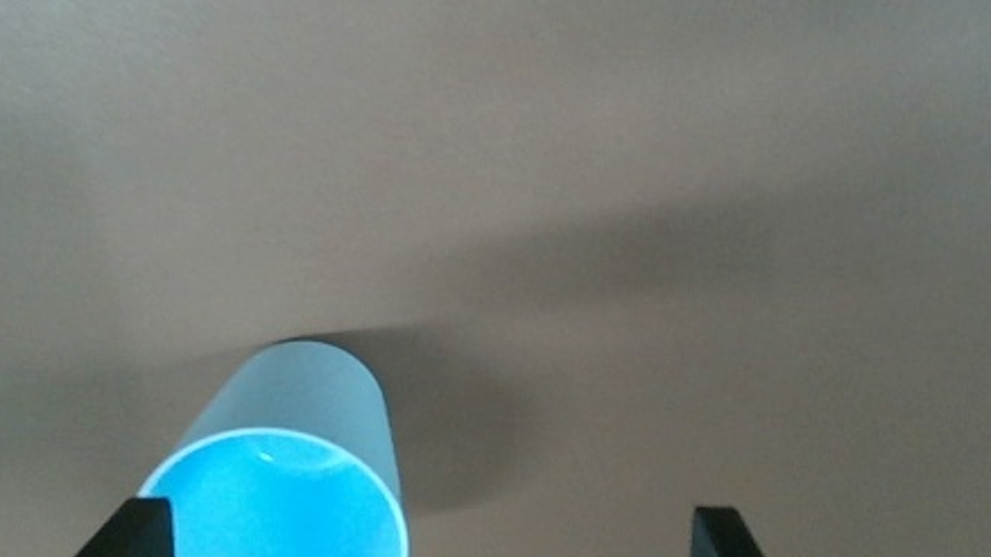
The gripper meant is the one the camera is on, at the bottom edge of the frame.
lateral correction for the cup ... left
axial distance tip to the cup ... 14.3 cm
